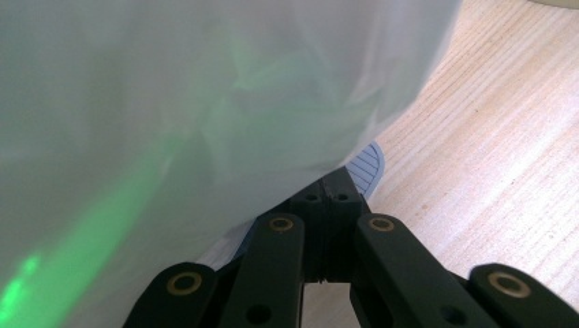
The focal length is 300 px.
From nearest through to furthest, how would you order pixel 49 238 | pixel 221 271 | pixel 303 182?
pixel 221 271
pixel 303 182
pixel 49 238

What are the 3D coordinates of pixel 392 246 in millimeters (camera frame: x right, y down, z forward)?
(23, 18, 64)

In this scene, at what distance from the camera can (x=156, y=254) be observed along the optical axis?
122 mm

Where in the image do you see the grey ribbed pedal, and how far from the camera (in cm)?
[366,164], 11.9 cm

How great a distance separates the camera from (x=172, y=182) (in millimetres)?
128

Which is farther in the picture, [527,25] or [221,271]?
[527,25]

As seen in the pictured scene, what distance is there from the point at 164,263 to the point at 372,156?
0.095 m

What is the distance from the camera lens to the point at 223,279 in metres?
0.064

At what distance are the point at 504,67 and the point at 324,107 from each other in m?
0.078

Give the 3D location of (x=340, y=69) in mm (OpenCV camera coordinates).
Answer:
(23, -42, 132)

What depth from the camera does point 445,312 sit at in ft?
0.158

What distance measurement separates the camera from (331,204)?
0.080 metres

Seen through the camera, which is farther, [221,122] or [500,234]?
[221,122]

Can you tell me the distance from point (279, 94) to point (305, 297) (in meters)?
0.085

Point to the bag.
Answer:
(170,103)

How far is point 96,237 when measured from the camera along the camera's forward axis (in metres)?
0.121

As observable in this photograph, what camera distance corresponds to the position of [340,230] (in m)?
0.080

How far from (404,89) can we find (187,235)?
0.108m

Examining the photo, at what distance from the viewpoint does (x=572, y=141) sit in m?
0.109
